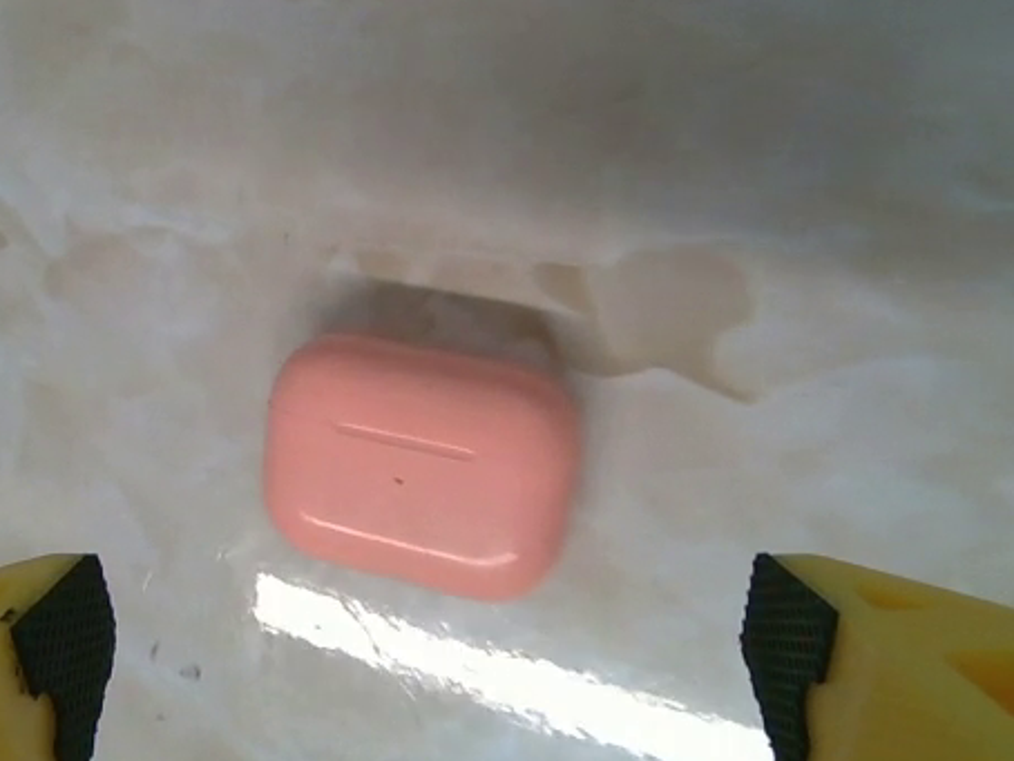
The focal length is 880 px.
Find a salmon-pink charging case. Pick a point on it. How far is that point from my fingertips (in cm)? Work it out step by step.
Where the fingertips would meet: pixel (430, 597), depth ≈ 9.3 cm
Salmon-pink charging case: pixel (421, 467), depth ≈ 15.7 cm
Forward = object depth - fingertip depth = 15.7 - 9.3 = 6.4 cm
Right of the fingertips ≈ -0.1 cm
Down from the fingertips ≈ 0.1 cm
Distance = sqrt(forward^2 + right^2 + down^2) = sqrt(6.4^2 + (-0.1)^2 + 0.1^2) = 6.4 cm
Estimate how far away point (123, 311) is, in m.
0.194
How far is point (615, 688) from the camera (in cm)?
17.1
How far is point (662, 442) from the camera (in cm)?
16.6
